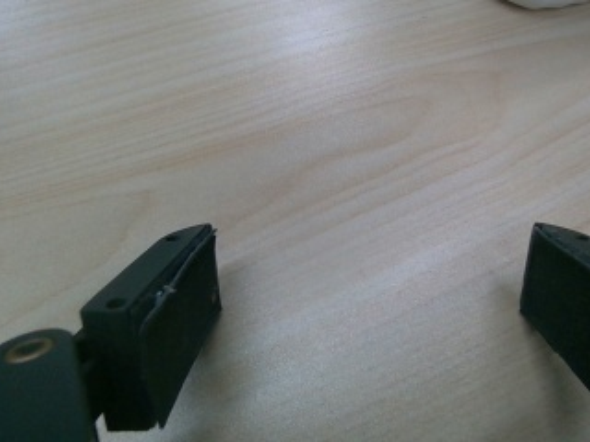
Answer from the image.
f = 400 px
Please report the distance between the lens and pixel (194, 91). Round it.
About 14 cm from the camera.

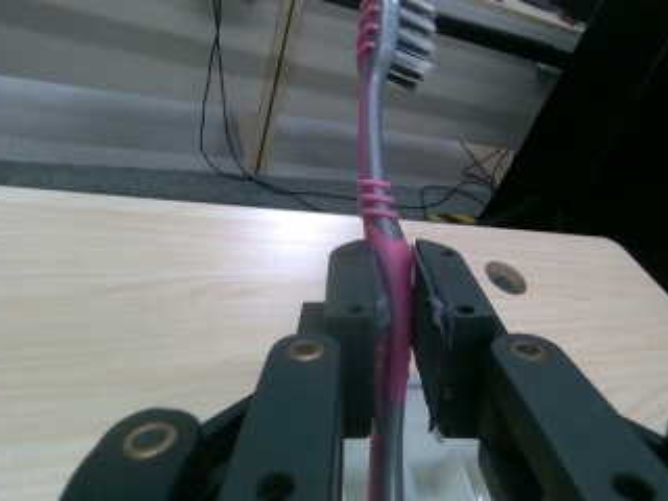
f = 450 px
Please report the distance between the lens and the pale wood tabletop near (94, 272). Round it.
About 34 cm from the camera.

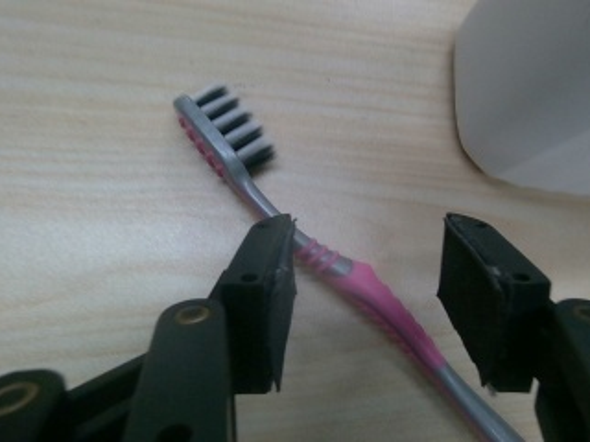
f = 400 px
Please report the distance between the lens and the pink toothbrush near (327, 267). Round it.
About 11 cm from the camera.

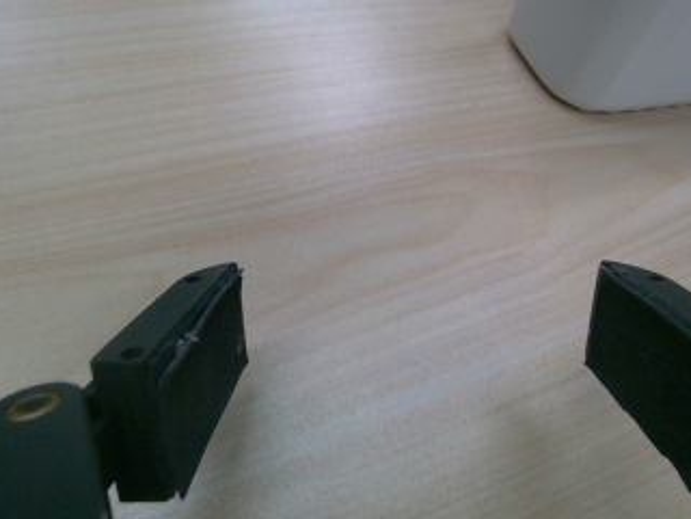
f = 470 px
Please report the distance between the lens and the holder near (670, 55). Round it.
About 15 cm from the camera.

